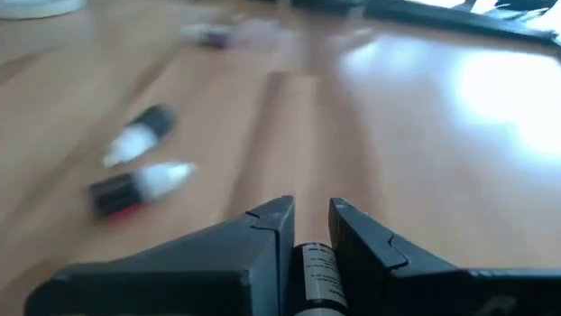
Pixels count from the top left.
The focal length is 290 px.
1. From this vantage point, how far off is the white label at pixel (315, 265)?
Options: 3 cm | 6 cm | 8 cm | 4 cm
8 cm
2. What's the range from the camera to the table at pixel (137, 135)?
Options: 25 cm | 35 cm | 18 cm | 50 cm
18 cm
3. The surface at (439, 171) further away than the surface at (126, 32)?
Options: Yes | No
No
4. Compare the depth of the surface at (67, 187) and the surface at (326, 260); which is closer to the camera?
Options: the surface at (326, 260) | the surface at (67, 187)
the surface at (326, 260)
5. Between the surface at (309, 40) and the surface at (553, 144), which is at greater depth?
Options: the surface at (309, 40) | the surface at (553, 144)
the surface at (309, 40)
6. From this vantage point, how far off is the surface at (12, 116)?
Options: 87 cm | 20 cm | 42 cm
20 cm
